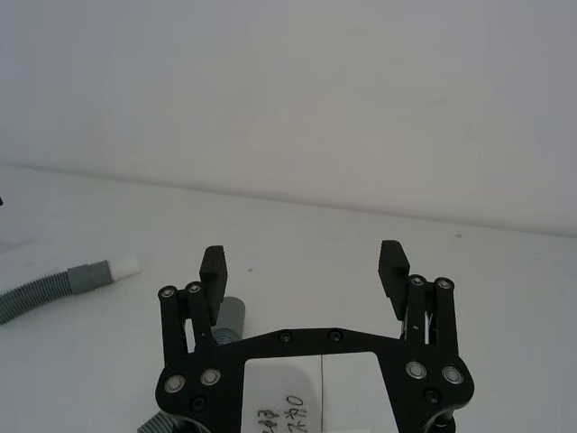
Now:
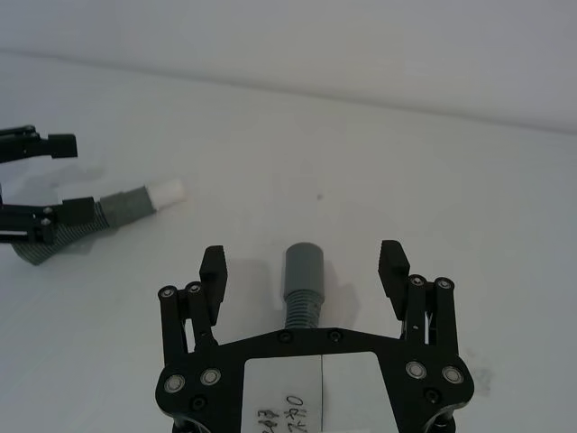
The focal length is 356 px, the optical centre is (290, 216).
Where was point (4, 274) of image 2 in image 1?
out of view
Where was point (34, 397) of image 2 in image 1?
out of view
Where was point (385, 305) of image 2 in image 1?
hidden
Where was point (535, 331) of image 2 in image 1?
hidden
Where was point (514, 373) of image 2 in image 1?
hidden
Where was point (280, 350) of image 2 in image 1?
on the gripper
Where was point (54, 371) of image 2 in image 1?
out of view
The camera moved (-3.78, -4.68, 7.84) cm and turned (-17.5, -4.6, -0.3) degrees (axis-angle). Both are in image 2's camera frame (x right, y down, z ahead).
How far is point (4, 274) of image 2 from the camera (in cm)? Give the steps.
In image 1: out of view, so can't triangulate
Depth ≈ 28.5 cm
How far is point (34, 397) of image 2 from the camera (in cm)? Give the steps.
In image 1: out of view, so can't triangulate
Depth ≈ 22.5 cm
